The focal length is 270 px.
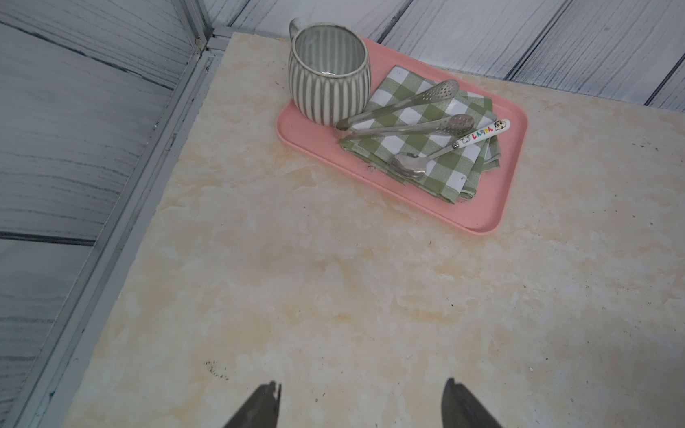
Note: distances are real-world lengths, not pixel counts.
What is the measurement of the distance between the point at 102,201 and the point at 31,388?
0.196 m

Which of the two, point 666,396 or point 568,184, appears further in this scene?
point 568,184

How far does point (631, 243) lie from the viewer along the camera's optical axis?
32.7 centimetres

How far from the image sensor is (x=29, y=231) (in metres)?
0.288

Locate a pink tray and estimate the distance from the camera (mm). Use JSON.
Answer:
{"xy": [503, 190], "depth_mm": 345}

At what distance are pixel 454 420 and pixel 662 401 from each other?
1.194 ft

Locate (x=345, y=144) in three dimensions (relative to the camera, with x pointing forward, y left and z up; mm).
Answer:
(358, -5, 81)

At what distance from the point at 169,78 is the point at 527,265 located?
1.861 ft

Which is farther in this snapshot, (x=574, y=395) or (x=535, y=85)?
(x=535, y=85)

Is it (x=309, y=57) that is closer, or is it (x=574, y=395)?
(x=574, y=395)

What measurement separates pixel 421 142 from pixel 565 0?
28.1 centimetres

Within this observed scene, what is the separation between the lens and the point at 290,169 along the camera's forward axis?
350mm

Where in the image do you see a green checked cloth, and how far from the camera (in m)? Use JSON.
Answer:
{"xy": [449, 178], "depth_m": 0.335}

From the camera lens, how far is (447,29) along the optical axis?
0.437 meters

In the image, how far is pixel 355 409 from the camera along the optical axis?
242 millimetres

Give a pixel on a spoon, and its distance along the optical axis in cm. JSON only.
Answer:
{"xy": [452, 145], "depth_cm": 35.1}

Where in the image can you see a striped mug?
(327,74)

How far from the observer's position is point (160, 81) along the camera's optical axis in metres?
0.438

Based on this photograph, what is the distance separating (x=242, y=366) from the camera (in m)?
0.254

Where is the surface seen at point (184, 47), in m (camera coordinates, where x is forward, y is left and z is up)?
(0.484, 0.260, 0.255)

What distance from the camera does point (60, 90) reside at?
0.308 meters
